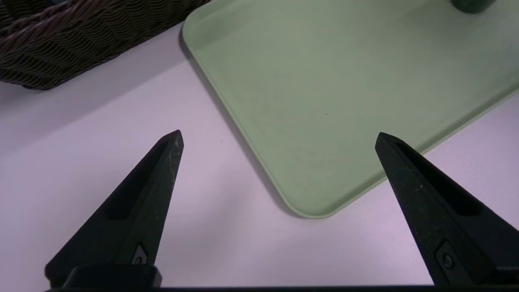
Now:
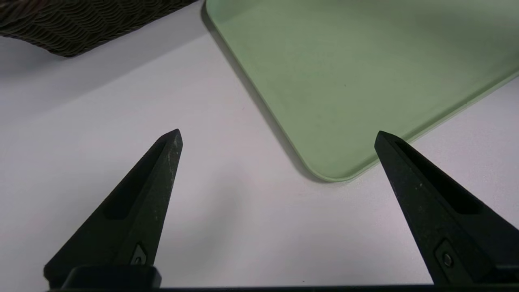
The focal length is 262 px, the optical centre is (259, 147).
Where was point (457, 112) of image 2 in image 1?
[443, 141]
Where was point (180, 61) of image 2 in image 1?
[157, 92]
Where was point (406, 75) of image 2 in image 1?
[390, 101]
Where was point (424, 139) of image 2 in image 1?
hidden
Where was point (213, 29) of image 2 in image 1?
[190, 56]
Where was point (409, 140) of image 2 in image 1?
hidden
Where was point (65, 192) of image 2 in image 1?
[42, 233]
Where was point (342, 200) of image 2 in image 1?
[321, 237]
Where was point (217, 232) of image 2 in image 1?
[194, 272]
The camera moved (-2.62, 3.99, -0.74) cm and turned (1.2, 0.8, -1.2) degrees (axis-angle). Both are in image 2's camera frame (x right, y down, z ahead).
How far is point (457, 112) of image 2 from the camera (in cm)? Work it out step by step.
Match in image 1: (443, 141)
Lens distortion: small
Without the rotation = (443, 141) rotated by (-1.2, -0.8, 1.2) degrees = (438, 150)
Disparity in y = 150 − 112 = 38 px
Pixels from centre = 150 − 147 = 3 px
Depth = (focal length × move down − pixels from centre × move ahead) / disparity = (262 × 3.99 − 3 × (-0.74)) / 38 = (1045.38 − (-2.22)) / 38 = 1047.6 / 38 = 27.6 cm
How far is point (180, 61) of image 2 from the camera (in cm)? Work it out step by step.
Match in image 1: (157, 92)
Lens distortion: small
Without the rotation = (157, 92) rotated by (-1.2, -0.8, 1.2) degrees = (154, 95)
Disparity in y = 95 − 61 = 34 px
Pixels from centre = 95 − 147 = -52 px
Depth = (focal length × move down − pixels from centre × move ahead) / disparity = (262 × 3.99 − (-52) × (-0.74)) / 34 = (1045.38 − 38.48) / 34 = 1006.9 / 34 = 29.6 cm
